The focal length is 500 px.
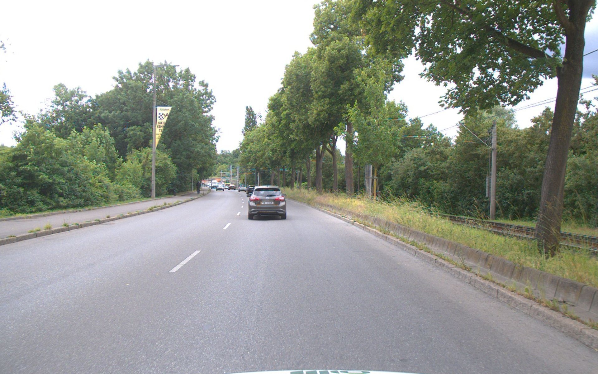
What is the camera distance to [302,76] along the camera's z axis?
36.4m

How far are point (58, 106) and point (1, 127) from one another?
36279 mm

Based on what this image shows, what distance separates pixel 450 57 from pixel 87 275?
30.8 feet

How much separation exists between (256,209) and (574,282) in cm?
1681

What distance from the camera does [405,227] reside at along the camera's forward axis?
1446cm

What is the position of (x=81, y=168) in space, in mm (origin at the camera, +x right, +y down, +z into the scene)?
(-11541, -762, 26116)

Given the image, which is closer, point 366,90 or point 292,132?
point 366,90

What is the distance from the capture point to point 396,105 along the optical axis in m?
76.0

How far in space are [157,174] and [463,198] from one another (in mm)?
29011

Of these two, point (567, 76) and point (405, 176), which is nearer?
point (567, 76)

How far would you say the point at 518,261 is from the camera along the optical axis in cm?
770

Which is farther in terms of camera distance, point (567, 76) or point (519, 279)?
point (567, 76)

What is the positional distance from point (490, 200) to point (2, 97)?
38.1 m

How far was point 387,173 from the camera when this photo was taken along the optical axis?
68146 millimetres

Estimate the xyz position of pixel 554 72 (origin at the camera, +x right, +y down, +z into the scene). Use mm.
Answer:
(5651, -2399, 11342)

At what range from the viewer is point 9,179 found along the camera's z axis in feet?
75.9

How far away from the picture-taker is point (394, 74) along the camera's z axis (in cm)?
3529

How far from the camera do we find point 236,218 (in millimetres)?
23967

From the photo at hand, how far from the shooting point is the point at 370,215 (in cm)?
1962

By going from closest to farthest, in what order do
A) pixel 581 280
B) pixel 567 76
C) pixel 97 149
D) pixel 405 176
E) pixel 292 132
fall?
1. pixel 581 280
2. pixel 567 76
3. pixel 97 149
4. pixel 292 132
5. pixel 405 176

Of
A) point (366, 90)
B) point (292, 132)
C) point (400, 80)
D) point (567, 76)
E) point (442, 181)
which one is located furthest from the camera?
point (442, 181)

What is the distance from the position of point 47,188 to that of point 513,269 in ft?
73.5

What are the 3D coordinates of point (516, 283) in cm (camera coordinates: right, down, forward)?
(301, 134, 710)
